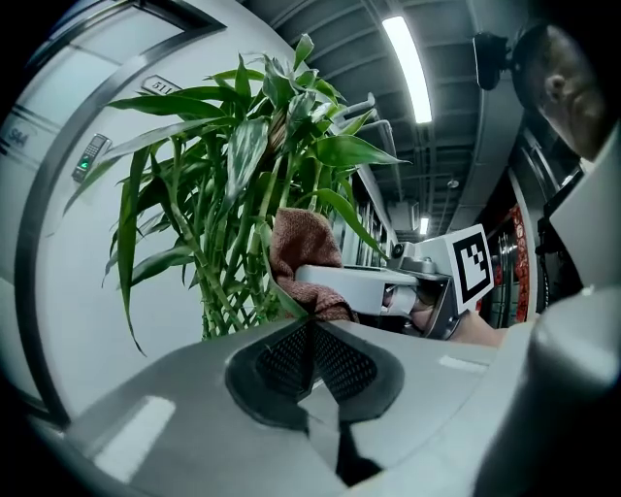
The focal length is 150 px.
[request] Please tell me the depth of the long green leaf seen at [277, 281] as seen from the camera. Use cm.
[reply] 12.4
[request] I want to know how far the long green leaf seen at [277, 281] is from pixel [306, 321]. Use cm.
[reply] 4.3
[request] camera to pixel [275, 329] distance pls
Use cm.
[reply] 8.4
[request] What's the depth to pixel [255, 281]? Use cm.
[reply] 24.2
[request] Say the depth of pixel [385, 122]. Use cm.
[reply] 127.8
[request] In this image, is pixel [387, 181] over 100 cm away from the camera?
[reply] Yes.
